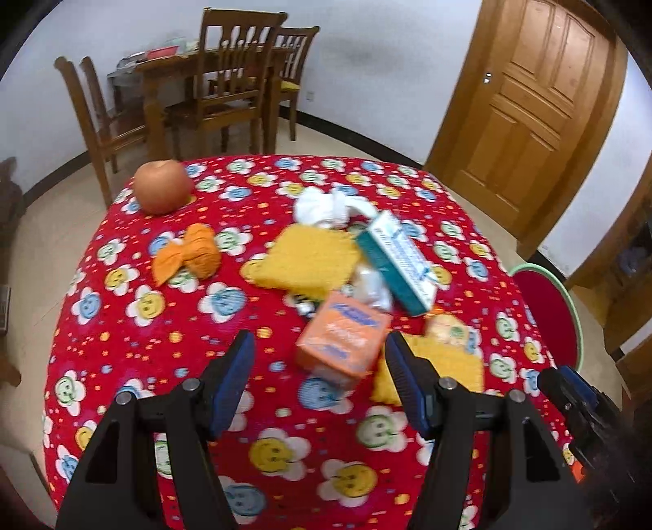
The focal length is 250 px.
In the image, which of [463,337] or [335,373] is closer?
[335,373]

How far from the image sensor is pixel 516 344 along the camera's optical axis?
21.2 centimetres

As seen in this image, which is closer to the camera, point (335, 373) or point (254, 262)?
point (335, 373)

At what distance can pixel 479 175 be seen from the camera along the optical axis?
57.09 inches

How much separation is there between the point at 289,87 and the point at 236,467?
175.0 cm

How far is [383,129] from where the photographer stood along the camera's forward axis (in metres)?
1.568

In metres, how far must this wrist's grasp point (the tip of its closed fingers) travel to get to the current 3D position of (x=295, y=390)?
0.062

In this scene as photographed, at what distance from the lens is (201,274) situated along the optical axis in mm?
196

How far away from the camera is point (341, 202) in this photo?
250mm

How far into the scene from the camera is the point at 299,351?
0.478 feet

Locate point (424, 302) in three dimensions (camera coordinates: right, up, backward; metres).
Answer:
(0.084, -0.028, -0.198)

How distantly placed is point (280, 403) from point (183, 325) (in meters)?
0.098

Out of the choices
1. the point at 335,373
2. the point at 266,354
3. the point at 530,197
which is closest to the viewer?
the point at 335,373

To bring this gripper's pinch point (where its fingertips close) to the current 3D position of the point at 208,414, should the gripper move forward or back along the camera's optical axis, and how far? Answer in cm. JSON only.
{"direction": "back", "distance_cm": 6.8}

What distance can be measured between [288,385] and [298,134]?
2031 millimetres

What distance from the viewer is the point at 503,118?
109.5 cm

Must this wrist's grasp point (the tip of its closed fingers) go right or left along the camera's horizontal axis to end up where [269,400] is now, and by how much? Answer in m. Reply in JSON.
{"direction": "left", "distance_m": 0.037}

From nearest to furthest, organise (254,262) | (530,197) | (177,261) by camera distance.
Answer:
(177,261) < (254,262) < (530,197)

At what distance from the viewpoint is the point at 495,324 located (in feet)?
0.740

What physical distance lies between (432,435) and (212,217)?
0.276 metres

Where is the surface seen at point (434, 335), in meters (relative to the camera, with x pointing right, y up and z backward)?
(0.090, -0.053, -0.185)

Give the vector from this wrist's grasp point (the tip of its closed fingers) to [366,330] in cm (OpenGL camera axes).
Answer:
(2.7, -0.3, -2.1)

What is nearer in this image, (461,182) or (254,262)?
(254,262)

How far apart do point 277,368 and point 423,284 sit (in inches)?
5.50

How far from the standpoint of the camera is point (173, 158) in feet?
4.083

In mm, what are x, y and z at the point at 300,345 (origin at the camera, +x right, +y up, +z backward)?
(-13, -44, -142)

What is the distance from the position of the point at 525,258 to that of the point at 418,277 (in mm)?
1709
